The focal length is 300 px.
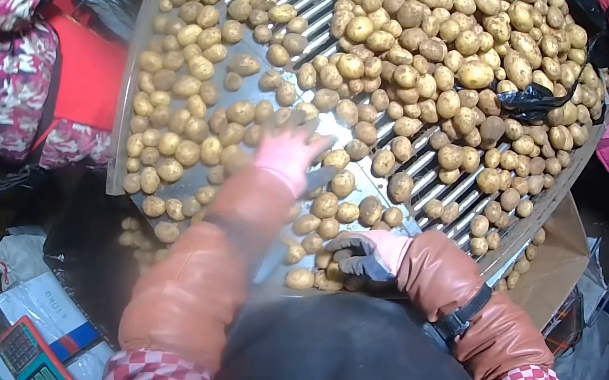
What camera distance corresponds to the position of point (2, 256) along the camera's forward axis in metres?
0.726

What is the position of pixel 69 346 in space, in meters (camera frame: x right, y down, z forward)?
(-0.663, 0.445, 0.552)

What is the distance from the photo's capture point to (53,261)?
1.758 feet

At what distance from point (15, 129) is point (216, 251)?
16.11 inches

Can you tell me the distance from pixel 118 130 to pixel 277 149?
1.141 ft

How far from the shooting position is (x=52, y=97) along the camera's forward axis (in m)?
0.367

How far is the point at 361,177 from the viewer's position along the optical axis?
553 mm

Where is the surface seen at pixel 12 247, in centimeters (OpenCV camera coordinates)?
(-115.3, 20.0, 72.1)

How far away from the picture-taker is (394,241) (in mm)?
403

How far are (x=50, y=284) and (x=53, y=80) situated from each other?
740mm

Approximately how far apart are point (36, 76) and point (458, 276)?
69.2 centimetres

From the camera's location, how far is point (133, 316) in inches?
9.37

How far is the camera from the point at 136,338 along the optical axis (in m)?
0.221

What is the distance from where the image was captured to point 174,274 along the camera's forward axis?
0.277 meters

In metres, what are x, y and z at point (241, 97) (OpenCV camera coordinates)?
(-0.118, -0.183, 0.548)

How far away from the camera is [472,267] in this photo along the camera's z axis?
0.349m

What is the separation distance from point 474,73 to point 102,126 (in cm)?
72.8
